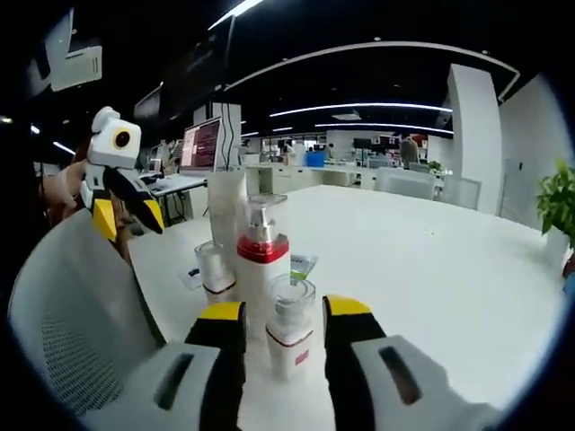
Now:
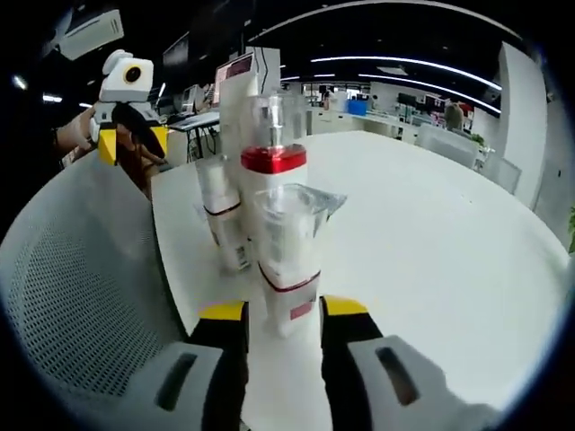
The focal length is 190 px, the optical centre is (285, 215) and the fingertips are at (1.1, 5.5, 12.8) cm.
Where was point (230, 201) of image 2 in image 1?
[227, 281]
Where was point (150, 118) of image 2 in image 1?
[140, 189]
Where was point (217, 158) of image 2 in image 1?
[213, 245]
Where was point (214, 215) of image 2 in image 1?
[215, 294]
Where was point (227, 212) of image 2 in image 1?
[226, 290]
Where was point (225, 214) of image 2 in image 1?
[225, 292]
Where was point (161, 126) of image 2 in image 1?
[152, 199]
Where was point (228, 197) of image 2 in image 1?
[226, 278]
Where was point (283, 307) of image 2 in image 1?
[288, 358]
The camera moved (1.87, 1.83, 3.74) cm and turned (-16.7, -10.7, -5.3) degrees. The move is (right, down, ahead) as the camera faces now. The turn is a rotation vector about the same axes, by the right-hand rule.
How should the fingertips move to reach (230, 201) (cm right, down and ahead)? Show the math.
Match in image 1: (227, 281)
Lens distortion: too large to triangulate
Depth ≈ 14.0 cm
Right of the camera ≈ -4.2 cm
Down from the camera ≈ -1.0 cm
From the fingertips = (right, down, depth) - fingertips = (-4.2, -1.0, 14.0) - (1.1, 5.5, 12.8) = (-5.3, -6.5, 1.2) cm
Between the fingers? no
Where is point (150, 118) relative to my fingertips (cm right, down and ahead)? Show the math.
Match in image 1: (140, 189)
Lens distortion: too large to triangulate
Depth ≈ 16.7 cm
Right of the camera ≈ -16.7 cm
Down from the camera ≈ -12.0 cm
From the fingertips = (right, down, depth) - fingertips = (-16.7, -12.0, 16.7) - (1.1, 5.5, 12.8) = (-17.8, -17.5, 3.9) cm
Between the fingers? no
